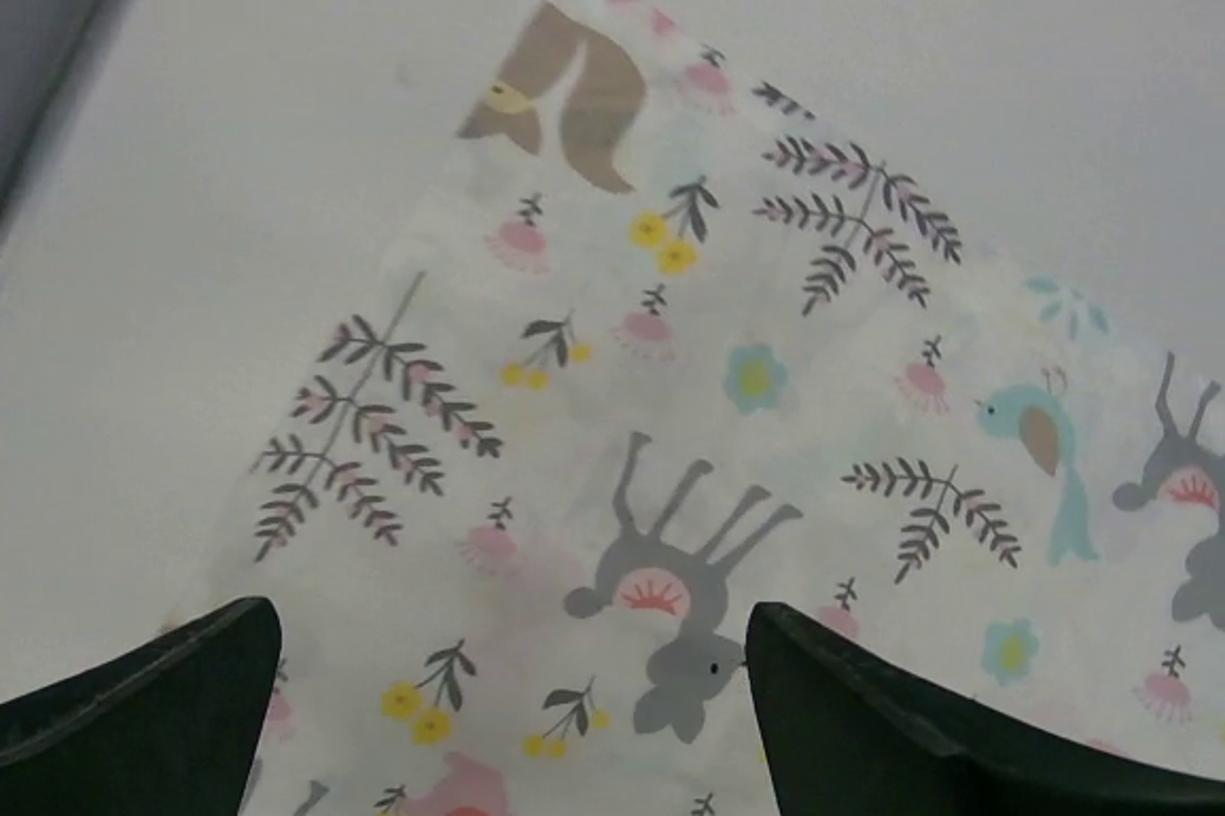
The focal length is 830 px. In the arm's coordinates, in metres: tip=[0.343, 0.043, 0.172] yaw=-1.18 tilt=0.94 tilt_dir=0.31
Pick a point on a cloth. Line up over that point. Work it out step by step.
Cloth: pixel (681, 365)
Going straight down, the gripper lands at: (478, 588)
Offset right in the picture ≈ 0.076 m
Offset up in the picture ≈ 0.084 m
Picture right, in the arm's axes = (cos(yaw), sin(yaw)) = (cos(-1.18), sin(-1.18)) = (0.381, -0.925)
Picture up, in the arm's axes = (-sin(yaw), cos(yaw)) = (0.925, 0.381)
Move = offset right × picture right + offset up × picture up = 0.076 × (0.381, -0.925) + 0.084 × (0.925, 0.381) = (0.107, -0.038) m
New position = tip + move = (0.343, 0.043) + (0.107, -0.038) = (0.450, 0.005) m
Distance to move = √(0.107² + (-0.038)²) = 0.114 m
Lined up to begin with (within 0.02 m)? 0.114 ≥ 0.02, so no
